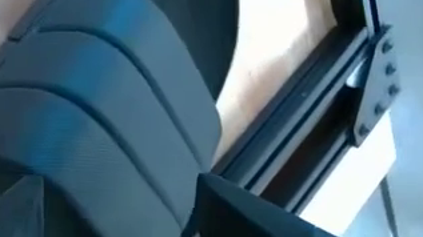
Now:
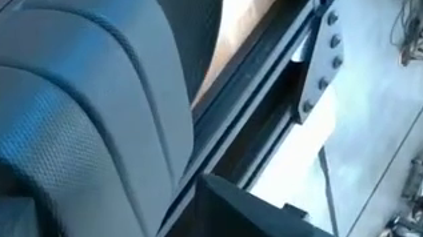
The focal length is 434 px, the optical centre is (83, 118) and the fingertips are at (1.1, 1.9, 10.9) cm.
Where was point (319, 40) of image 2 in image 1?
[374, 67]
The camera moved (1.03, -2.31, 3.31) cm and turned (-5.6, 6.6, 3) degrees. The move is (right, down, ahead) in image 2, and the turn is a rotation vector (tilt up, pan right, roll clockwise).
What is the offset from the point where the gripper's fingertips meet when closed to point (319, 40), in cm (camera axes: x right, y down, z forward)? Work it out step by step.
Match in image 1: (374, 67)
Lens distortion: small
Corrected for the turn = (374, 67) rotated by (5.6, -6.6, -3) degrees = (307, 15)
Disparity in y = 15 − 40 = -25 px
Pixels from centre = 15 − 118 = -103 px
Depth = (focal length × move down − pixels from centre × move ahead) / disparity = (434 × (-2.31) − (-103) × 3.31) / (-25) = (-1002.54 − (-340.93)) / (-25) = -661.61 / (-25) = 26.5 cm
Right of the camera ≈ 14.6 cm
Down from the camera ≈ -4.8 cm
Offset = (right, down, depth) − fingertips = (14.6, -4.8, 26.5) − (1.1, 1.9, 10.9) = (13.5, -6.7, 15.6) cm
Would the fingertips close on that exact spot? no
